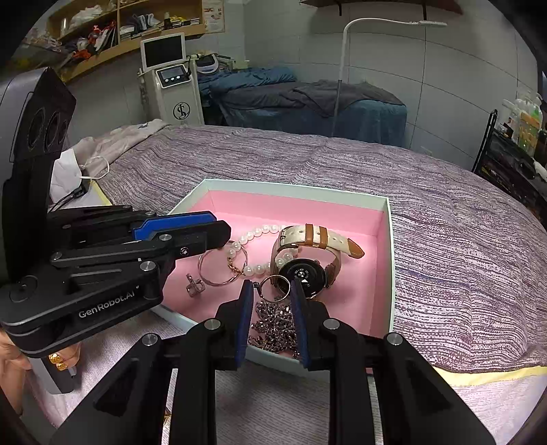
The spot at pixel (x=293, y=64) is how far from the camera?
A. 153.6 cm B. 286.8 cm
A. 153.6 cm
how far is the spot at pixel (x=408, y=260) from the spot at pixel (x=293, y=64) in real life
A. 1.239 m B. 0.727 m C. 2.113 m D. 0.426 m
C. 2.113 m
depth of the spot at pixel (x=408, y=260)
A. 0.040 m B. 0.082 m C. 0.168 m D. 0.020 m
C. 0.168 m
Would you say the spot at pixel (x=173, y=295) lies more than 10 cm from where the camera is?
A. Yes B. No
A. Yes
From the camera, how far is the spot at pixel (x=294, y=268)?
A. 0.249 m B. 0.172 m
B. 0.172 m
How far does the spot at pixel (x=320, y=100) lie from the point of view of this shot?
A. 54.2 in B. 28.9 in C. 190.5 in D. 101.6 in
B. 28.9 in
